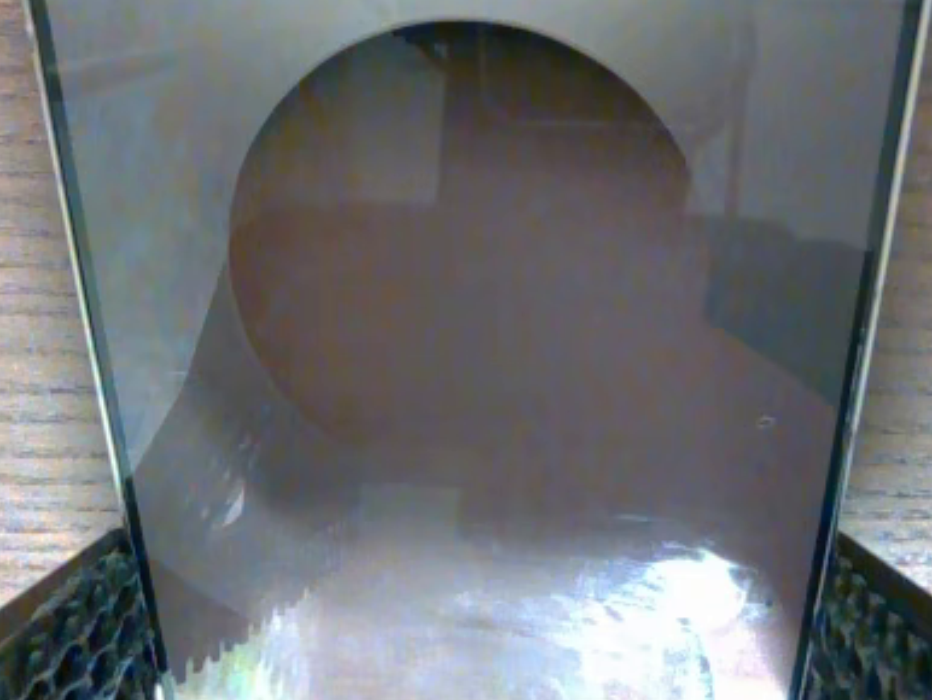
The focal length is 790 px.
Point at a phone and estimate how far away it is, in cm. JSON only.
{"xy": [479, 109], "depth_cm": 7.0}
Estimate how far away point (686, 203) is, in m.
0.07
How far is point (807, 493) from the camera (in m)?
0.08
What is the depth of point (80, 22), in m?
0.07
